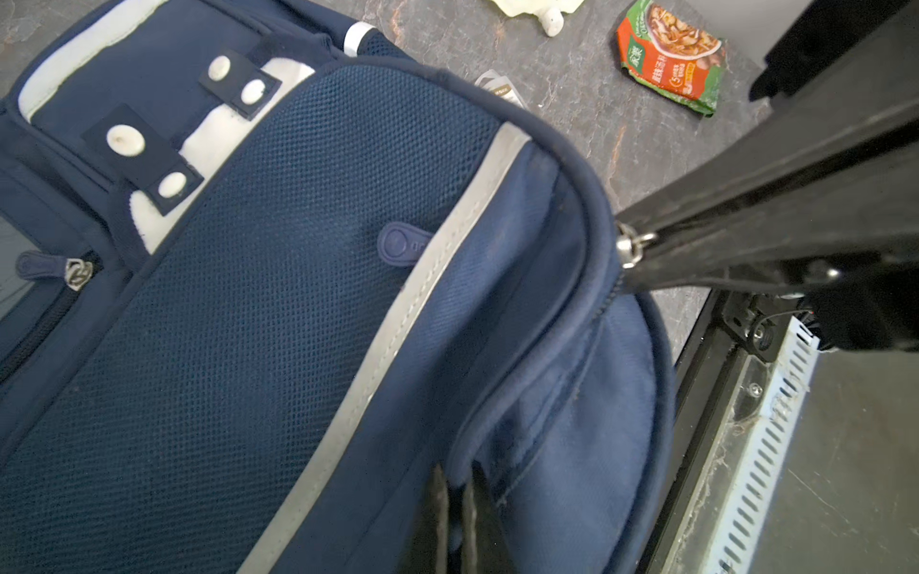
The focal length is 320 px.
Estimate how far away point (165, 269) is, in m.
0.120
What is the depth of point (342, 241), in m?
0.114
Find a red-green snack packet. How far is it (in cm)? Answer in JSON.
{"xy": [671, 54], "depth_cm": 38.7}
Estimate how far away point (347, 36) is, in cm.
22.0
